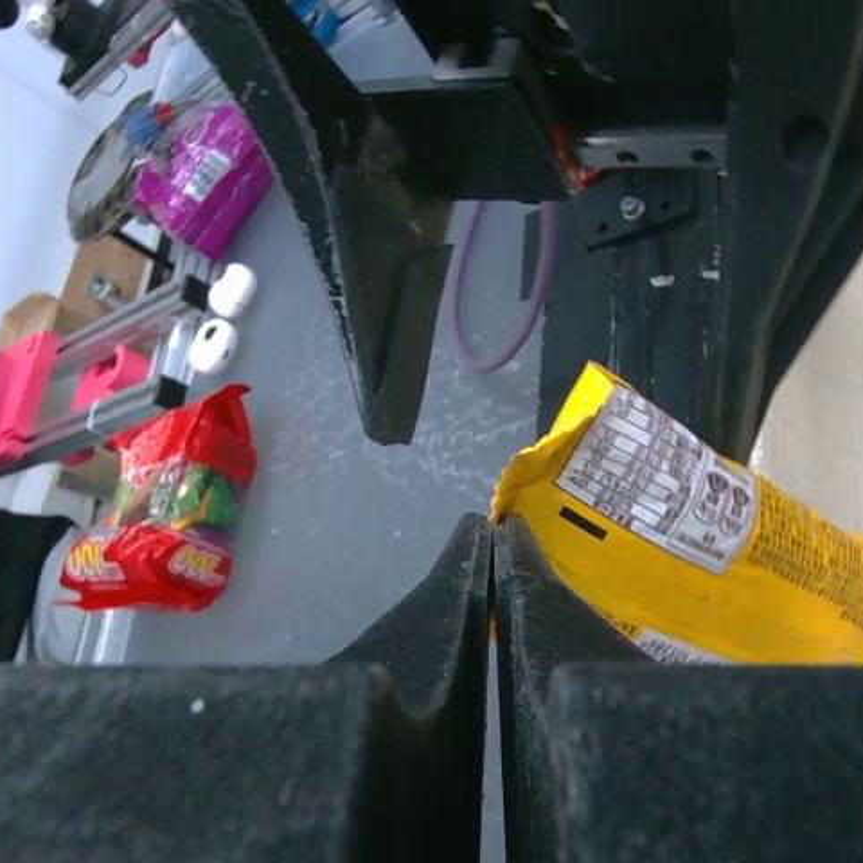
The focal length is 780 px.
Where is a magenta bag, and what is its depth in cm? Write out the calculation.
Pixel: (204, 180)
Edges: (163, 142), (255, 205)
Size in pixels = √((255 - 163)² + (205 - 142)²) = 112 px
Actual size ≈ 10.7 cm
Distance from the camera = focal length × actual size / size in pixels = 780 × 10.7 / 112 = 74.5 cm
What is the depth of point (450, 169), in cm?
21.7
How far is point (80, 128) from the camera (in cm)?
268.7
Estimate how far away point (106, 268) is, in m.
2.78
